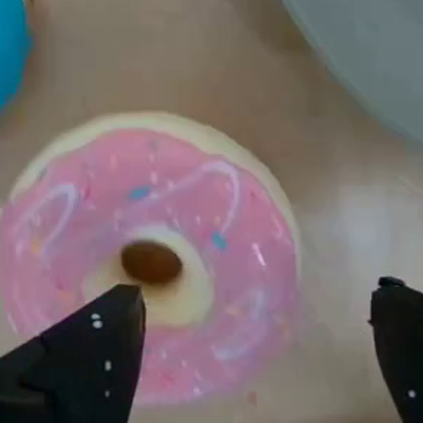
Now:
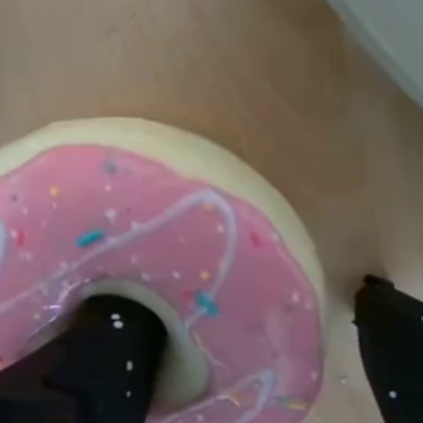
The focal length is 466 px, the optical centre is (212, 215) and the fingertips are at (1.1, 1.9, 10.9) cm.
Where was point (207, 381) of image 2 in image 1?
[214, 300]
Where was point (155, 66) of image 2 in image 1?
[173, 76]
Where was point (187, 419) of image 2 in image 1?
[198, 332]
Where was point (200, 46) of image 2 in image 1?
[206, 60]
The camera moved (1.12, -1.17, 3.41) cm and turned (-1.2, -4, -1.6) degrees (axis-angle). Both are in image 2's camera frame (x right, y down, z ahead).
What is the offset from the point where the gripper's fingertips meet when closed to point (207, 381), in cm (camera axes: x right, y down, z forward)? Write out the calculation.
Same point in image 1: (214, 300)
Lens distortion: small
Without the rotation = (214, 300) rotated by (1.2, 4, 1.6) degrees = (244, 291)
Shift in y = 291 - 381 = -90 px
Pixels from centre = 291 - 215 = 76 px
Depth = (focal length × move down - pixels from centre × move ahead) / shift = (466 × (-1.17) - 76 × 3.41) / (-90) = (-545.22 - 259.16) / (-90) = -804.38 / (-90) = 8.9 cm
Right of the camera = (x - centre x) × depth / focal length = (207 - 212) × 8.9 / 466 = -0.1 cm
Down from the camera = (y - centre y) × depth / focal length = (381 - 215) × 8.9 / 466 = 3.2 cm
Offset = (right, down, depth) - fingertips = (-0.1, 3.2, 8.9) - (1.1, 1.9, 10.9) = (-1.2, 1.3, -2.0) cm
Would the fingertips close on that exact spot? yes
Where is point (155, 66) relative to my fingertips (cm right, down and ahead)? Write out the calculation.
Same point in image 1: (173, 76)
Lens distortion: small
Without the rotation = (173, 76) rotated by (1.2, 4, 1.6) degrees = (210, 65)
Shift in x = 210 - 155 = 55 px
Pixels from centre = 210 - 212 = -2 px
Depth = (focal length × move right - pixels from centre × move ahead) / shift = (466 × 1.12 - (-2) × 3.41) / 55 = (521.92 - (-6.82)) / 55 = 528.74 / 55 = 9.6 cm
Right of the camera = (x - centre x) × depth / focal length = (155 - 212) × 9.6 / 466 = -1.2 cm
Down from the camera = (y - centre y) × depth / focal length = (66 - 215) × 9.6 / 466 = -3.1 cm
Offset = (right, down, depth) - fingertips = (-1.2, -3.1, 9.6) - (1.1, 1.9, 10.9) = (-2.3, -5.0, -1.3) cm
Would the fingertips close on that exact spot? no
